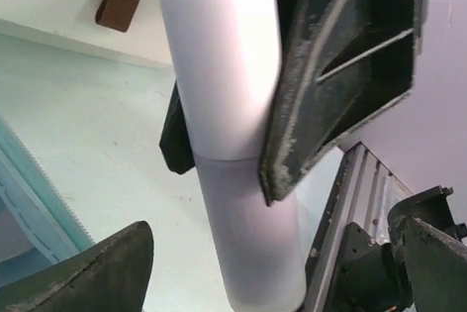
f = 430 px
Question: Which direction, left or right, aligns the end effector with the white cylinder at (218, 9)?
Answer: Left.

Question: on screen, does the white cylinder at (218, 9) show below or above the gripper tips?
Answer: Above.

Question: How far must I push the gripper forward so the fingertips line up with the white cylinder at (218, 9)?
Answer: Approx. 1.4 cm.

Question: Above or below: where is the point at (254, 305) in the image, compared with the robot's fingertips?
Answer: Below.

